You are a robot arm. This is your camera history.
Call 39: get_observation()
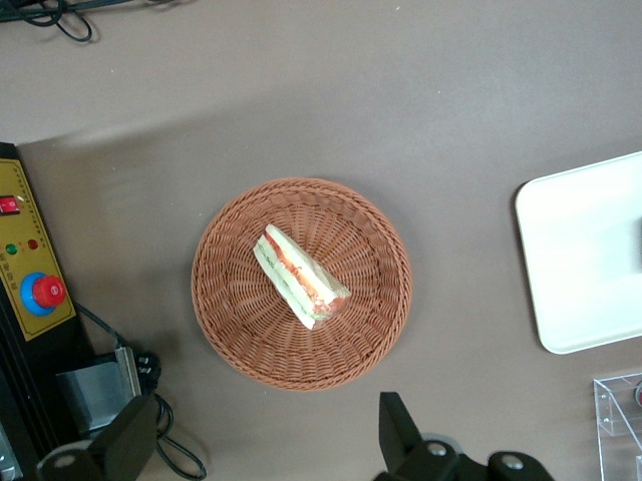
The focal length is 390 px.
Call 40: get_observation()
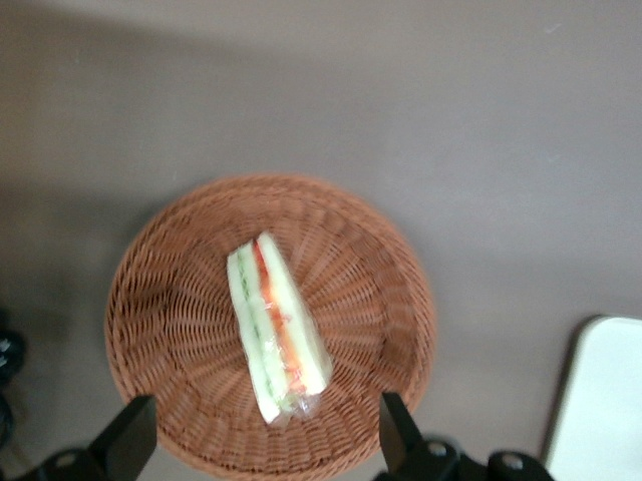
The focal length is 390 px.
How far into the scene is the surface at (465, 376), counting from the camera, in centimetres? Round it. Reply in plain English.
Judging by eye, the surface at (465, 376) is 41 cm from the camera.
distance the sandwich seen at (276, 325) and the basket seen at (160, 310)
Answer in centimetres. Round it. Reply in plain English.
The distance of the sandwich seen at (276, 325) from the basket seen at (160, 310) is about 15 cm.
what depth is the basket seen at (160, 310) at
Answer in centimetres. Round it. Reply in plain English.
The basket seen at (160, 310) is at a depth of 37 cm.
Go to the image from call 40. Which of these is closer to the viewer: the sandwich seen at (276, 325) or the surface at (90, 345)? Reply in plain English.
Out of the sandwich seen at (276, 325) and the surface at (90, 345), closest to the camera is the sandwich seen at (276, 325).
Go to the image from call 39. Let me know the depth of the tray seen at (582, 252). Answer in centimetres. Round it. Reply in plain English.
The image puts the tray seen at (582, 252) at a depth of 55 cm.
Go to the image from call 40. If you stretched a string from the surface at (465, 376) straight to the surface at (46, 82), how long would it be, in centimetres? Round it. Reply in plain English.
The surface at (46, 82) lies at a distance from the surface at (465, 376) of about 51 cm.
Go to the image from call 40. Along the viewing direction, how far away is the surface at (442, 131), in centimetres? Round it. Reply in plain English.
The camera is separated from the surface at (442, 131) by 38 cm.
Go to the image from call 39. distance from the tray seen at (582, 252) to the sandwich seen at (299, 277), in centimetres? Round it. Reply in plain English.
The sandwich seen at (299, 277) lies at a distance from the tray seen at (582, 252) of about 41 cm.
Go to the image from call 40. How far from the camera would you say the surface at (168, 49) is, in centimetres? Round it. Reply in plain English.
The estimated depth of the surface at (168, 49) from the camera is 36 cm.
